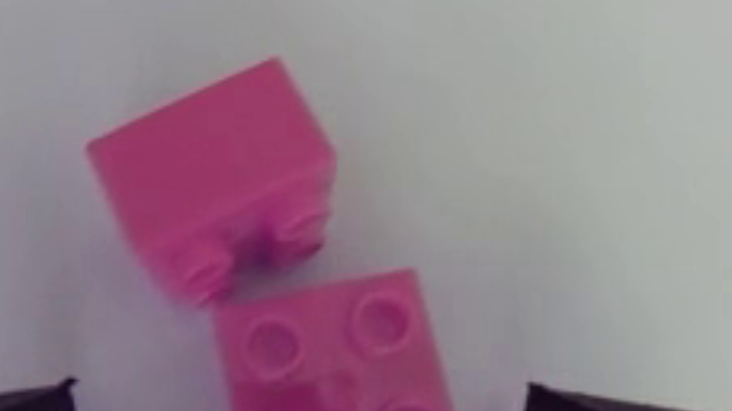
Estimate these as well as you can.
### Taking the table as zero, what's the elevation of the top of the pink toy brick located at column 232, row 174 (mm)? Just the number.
33

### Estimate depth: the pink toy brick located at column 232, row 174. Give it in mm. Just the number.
99

